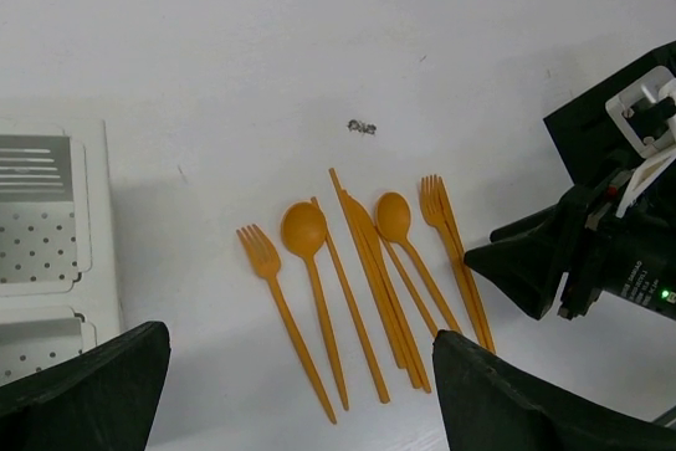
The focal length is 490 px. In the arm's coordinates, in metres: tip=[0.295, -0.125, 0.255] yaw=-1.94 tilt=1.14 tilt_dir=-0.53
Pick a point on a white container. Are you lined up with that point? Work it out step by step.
White container: pixel (96, 227)
Going straight down, the gripper lands at: (203, 371)
Error right in the image ≈ -0.073 m
Error up in the image ≈ 0.063 m
Image right, in the arm's axes = (cos(yaw), sin(yaw)) = (cos(-1.94), sin(-1.94)) = (-0.361, -0.933)
Image up, in the arm's axes = (-sin(yaw), cos(yaw)) = (0.933, -0.361)
Move = error right * image right + error up * image up = -0.073 * (-0.361, -0.933) + 0.063 * (0.933, -0.361) = (0.085, 0.045) m
Target = tip + move = (0.295, -0.125) + (0.085, 0.045) = (0.380, -0.080) m
Length of the move = sqrt(0.085^2 + 0.045^2) = 0.096 m
Lined up (within 0.02 m)? 0.096 >= 0.02, so no
